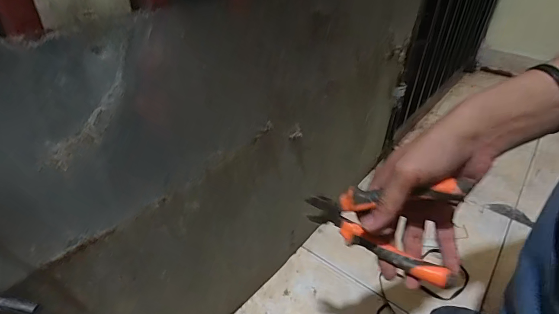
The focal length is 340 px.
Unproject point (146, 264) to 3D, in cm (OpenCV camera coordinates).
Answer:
(-14.6, 11.7, 37.6)

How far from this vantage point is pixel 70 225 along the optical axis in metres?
0.292

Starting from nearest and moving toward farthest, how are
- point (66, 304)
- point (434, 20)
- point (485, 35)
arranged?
point (66, 304) < point (434, 20) < point (485, 35)

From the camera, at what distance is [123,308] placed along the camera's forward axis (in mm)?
382

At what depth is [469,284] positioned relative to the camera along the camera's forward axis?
70.0cm

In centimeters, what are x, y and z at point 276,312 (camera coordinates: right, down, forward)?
(-0.5, 28.4, 63.0)

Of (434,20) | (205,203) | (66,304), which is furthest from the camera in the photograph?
(434,20)

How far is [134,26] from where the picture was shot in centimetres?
26.0

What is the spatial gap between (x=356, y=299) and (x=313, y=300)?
0.084m

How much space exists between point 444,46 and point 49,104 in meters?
1.257

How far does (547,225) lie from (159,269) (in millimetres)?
447

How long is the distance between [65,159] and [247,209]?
0.917 feet

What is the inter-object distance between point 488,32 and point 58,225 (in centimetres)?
171.9

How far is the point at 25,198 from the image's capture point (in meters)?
0.255

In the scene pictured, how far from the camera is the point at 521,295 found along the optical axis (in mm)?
422

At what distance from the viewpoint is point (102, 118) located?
26.9cm

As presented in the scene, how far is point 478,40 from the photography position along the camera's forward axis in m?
1.453

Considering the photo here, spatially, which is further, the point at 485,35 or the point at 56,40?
the point at 485,35

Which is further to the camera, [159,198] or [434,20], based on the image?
[434,20]

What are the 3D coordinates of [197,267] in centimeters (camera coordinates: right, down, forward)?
(-10.7, 14.2, 44.5)

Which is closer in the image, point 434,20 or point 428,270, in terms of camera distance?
point 428,270

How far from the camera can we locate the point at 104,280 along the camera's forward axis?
1.129ft

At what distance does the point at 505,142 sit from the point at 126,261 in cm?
38.1
